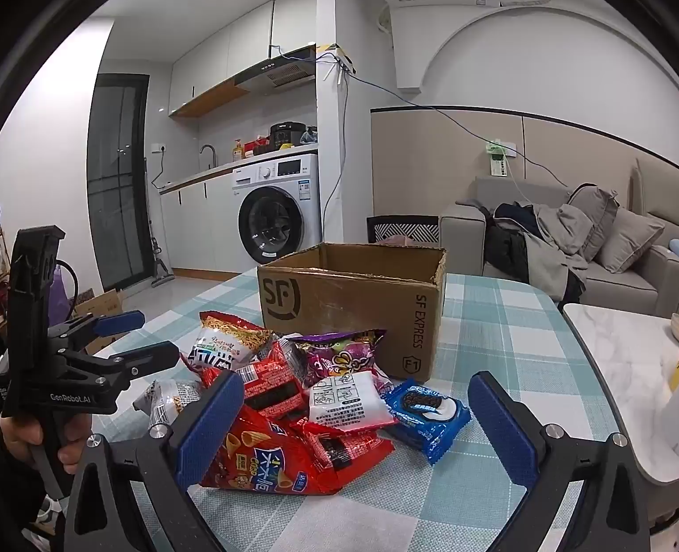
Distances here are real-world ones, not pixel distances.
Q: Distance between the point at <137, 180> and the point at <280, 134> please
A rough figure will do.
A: 1.6 m
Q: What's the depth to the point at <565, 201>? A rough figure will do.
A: 1.2 m
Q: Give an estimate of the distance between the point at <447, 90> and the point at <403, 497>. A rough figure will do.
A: 2.1 m
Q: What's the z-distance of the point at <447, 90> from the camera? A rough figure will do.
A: 1.5 m
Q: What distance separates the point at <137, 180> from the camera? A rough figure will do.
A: 2.0 m
